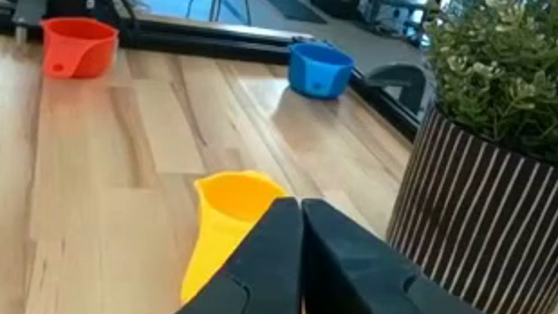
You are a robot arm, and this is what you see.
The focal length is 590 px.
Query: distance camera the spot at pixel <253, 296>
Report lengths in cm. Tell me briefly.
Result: That's 6.8 cm.
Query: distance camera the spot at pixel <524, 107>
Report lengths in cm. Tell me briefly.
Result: That's 33.9 cm.
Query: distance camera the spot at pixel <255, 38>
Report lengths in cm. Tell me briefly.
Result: That's 83.8 cm.
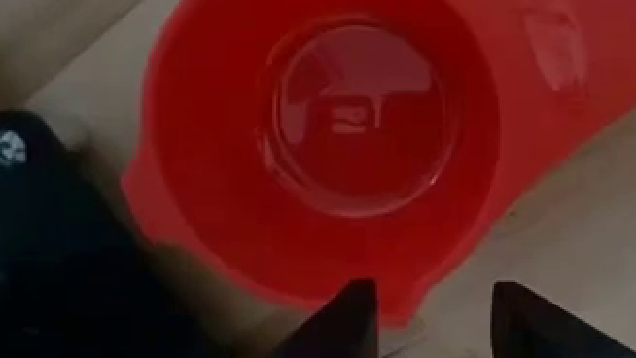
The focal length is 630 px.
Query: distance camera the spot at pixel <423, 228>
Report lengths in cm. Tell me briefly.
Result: That's 14.6 cm.
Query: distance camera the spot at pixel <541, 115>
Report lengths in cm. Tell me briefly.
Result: That's 11.7 cm.
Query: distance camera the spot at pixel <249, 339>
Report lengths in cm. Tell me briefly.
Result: That's 19.5 cm.
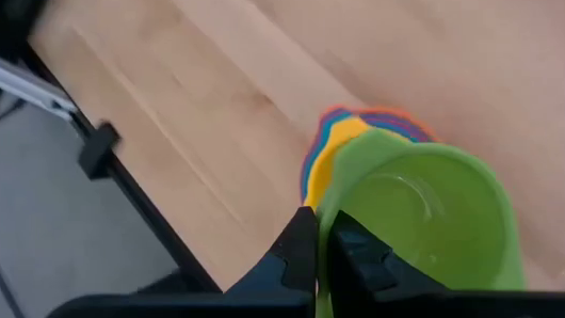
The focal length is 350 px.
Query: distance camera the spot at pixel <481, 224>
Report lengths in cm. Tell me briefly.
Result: That's 11.2 cm.
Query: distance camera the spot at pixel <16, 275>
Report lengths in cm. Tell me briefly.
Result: That's 184.2 cm.
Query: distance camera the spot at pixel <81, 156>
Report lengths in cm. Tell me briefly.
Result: That's 35.7 cm.
